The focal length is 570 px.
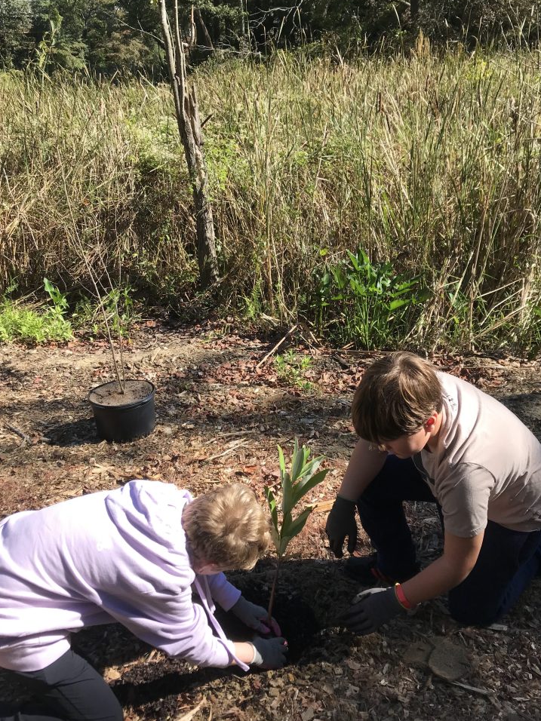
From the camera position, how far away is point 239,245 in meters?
4.87

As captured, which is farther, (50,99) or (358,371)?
(50,99)

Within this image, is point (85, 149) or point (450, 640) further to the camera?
point (85, 149)

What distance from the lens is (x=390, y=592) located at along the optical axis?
1714 millimetres

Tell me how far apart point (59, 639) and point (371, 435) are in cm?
98

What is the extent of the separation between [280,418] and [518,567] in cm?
172

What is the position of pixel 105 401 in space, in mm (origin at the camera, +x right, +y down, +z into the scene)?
(-910, 227, 3158)

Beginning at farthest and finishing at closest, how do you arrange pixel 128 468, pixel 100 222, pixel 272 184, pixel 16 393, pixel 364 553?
pixel 100 222
pixel 272 184
pixel 16 393
pixel 128 468
pixel 364 553

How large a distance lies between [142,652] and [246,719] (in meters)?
0.46

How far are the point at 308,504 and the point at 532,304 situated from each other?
8.15ft

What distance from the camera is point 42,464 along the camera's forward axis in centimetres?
297

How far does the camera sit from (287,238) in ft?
15.0

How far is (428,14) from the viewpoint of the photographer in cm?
849

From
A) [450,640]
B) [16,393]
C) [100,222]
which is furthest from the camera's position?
[100,222]

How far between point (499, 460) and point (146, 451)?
6.59 ft

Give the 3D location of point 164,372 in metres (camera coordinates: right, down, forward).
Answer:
(-0.75, 0.09, 4.06)

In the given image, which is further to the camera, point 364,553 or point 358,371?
point 358,371

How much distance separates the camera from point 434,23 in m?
7.29

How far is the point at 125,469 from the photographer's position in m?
2.93

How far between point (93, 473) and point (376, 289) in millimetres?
2264

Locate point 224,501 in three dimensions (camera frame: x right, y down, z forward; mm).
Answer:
(-120, 368, 1490)

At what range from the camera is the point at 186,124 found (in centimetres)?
463

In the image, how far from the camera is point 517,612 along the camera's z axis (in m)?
2.00
